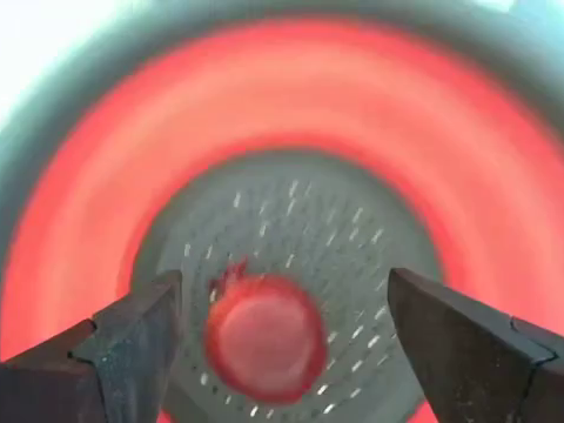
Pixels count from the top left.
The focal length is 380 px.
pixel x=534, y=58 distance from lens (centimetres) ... 11.2
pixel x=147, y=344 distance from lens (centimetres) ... 7.7
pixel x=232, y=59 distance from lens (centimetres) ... 12.3
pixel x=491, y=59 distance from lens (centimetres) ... 11.7
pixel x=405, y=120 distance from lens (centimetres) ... 14.4
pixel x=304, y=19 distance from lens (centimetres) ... 11.7
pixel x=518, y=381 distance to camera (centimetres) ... 6.4
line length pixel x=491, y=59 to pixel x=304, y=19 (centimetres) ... 5.6
